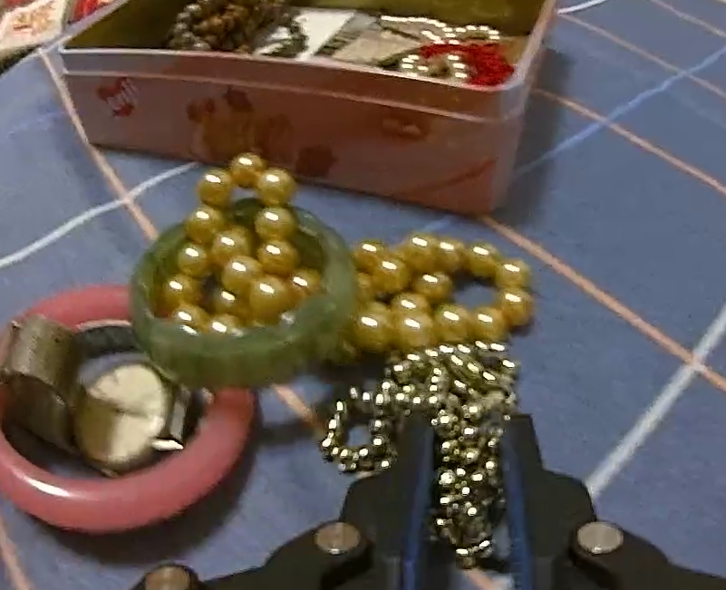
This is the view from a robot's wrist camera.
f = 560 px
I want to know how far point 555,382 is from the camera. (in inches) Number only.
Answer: 5.6
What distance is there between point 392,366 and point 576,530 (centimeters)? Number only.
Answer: 7.2
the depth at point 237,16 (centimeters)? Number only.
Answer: 25.9
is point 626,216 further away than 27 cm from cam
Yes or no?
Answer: No.
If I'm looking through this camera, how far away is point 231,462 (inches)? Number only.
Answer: 4.9
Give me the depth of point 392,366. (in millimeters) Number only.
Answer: 142
